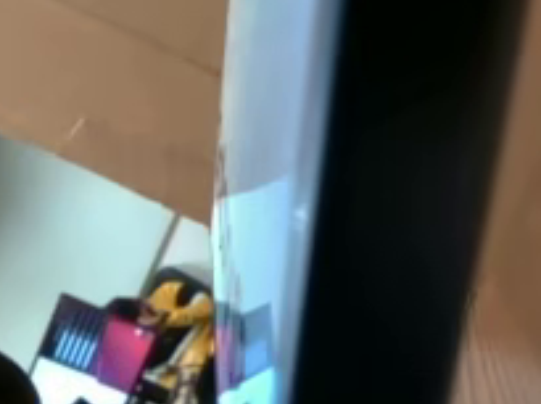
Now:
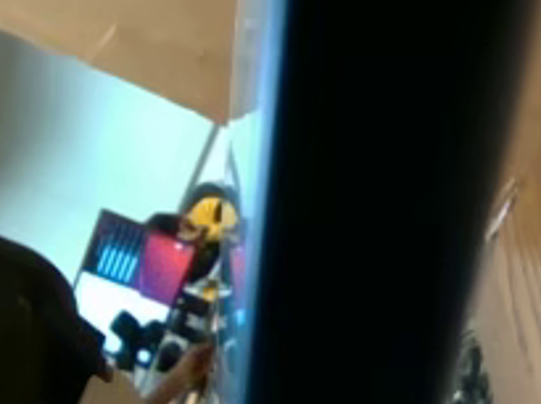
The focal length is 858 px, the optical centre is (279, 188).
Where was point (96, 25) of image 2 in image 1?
[65, 117]
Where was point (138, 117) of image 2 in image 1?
[101, 205]
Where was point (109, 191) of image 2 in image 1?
[69, 275]
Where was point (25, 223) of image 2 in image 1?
out of view
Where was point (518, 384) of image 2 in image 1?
out of view
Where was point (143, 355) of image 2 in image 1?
out of view
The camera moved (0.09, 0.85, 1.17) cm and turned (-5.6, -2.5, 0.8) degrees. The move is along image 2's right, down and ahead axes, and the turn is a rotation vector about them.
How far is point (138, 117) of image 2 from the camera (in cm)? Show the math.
In image 1: (101, 205)
Lens distortion: small
Without the rotation = (101, 205) rotated by (5.6, 2.5, -0.8) degrees = (139, 123)
Shift in y = 123 - 117 = 6 px, too small to triangulate
Depth ≈ 349.6 cm
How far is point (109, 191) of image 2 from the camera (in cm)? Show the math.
In image 1: (69, 275)
Lens distortion: small
Without the rotation = (69, 275) rotated by (5.6, 2.5, -0.8) degrees = (110, 193)
Shift in y = 193 - 191 = 2 px, too small to triangulate
Depth ≈ 358.7 cm
